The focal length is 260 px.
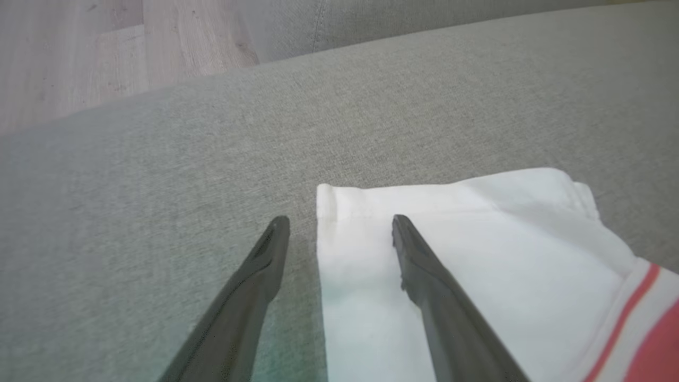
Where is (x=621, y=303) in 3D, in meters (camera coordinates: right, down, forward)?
(0.111, 0.040, 0.095)

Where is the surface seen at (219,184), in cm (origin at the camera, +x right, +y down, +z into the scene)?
(-5.7, -0.8, 12.2)

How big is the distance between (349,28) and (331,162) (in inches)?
9.28

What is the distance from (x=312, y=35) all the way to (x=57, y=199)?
0.28 meters

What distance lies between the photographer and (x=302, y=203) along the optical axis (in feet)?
0.39

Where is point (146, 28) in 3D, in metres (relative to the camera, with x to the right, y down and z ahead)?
(-0.544, -0.488, 0.699)

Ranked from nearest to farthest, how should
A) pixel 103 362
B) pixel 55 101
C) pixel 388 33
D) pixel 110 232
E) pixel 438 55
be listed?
pixel 103 362, pixel 110 232, pixel 438 55, pixel 388 33, pixel 55 101

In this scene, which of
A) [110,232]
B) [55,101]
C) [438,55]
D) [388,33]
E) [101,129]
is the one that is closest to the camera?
[110,232]

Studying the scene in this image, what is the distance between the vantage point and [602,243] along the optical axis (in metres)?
0.11

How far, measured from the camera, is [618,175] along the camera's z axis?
130mm

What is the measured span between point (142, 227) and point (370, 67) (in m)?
0.16

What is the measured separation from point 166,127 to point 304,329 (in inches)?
5.16

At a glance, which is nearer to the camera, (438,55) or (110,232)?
(110,232)

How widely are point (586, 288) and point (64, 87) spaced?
3.227 ft

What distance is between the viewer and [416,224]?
11.4 centimetres

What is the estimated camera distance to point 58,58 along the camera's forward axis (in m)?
0.64

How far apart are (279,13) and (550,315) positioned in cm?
37.6

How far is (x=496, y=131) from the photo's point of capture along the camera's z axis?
14.0 centimetres

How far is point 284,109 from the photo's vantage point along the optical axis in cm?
14.8

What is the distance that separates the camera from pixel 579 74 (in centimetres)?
16.9

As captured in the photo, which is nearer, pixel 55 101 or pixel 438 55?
pixel 438 55

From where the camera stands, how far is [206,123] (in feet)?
0.47
